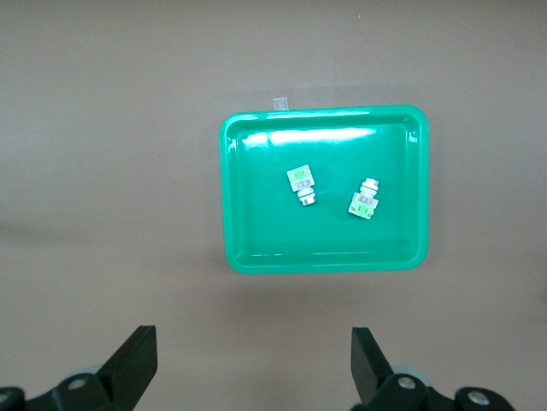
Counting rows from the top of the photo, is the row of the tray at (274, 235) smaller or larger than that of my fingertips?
Smaller.

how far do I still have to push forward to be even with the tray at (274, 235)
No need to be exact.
16 inches.

